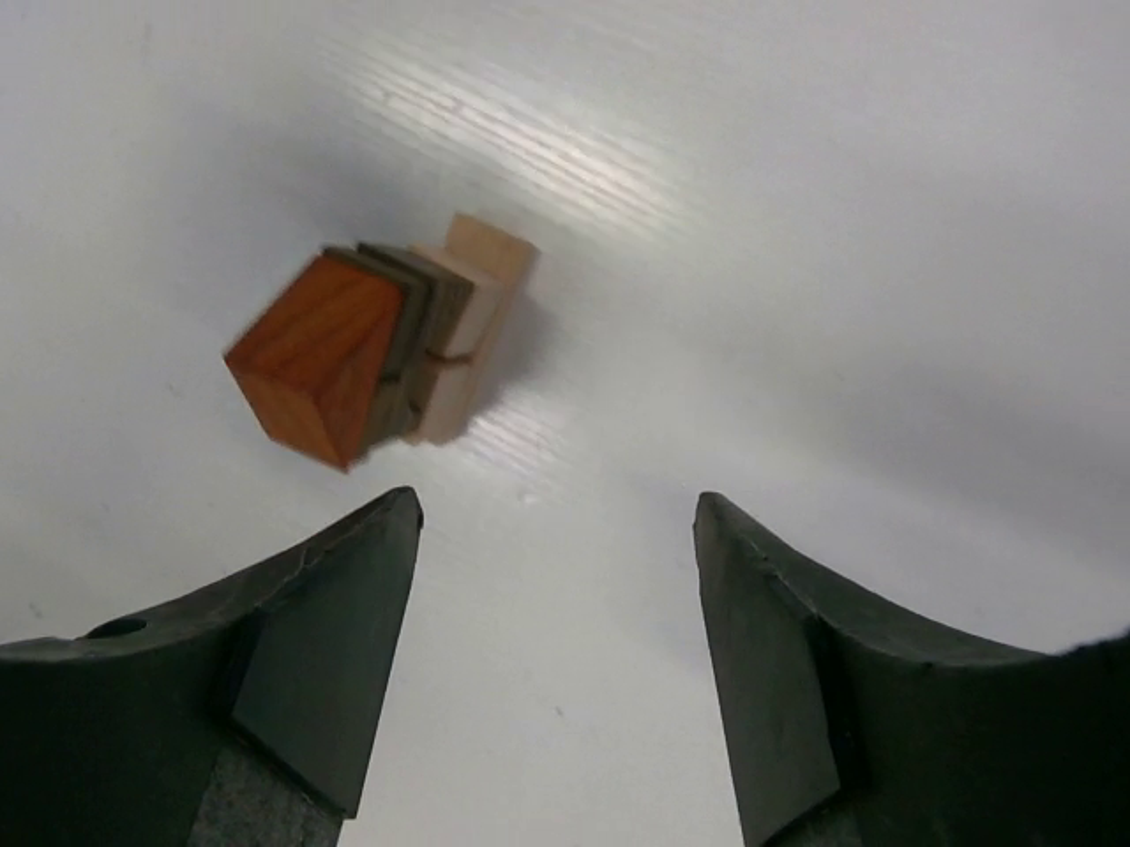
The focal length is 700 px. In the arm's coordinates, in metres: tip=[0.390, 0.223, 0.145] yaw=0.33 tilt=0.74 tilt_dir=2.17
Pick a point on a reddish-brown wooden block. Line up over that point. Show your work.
Reddish-brown wooden block: pixel (308, 362)
Spot straight below the gripper: (645, 414)
Error right in the image ≈ -0.069 m
Error up in the image ≈ 0.028 m
Image right, in the arm's axes = (cos(yaw), sin(yaw)) = (cos(0.33), sin(0.33)) = (0.946, 0.324)
Image up, in the arm's axes = (-sin(yaw), cos(yaw)) = (-0.324, 0.946)
Move = error right * image right + error up * image up = -0.069 * (0.946, 0.324) + 0.028 * (-0.324, 0.946) = (-0.074, 0.004) m
Target = tip + move = (0.390, 0.223) + (-0.074, 0.004) = (0.316, 0.227) m
Distance to move = sqrt((-0.074)^2 + 0.004^2) = 0.074 m
Lined up before the move (within 0.02 m)? 0.074 >= 0.02, so no
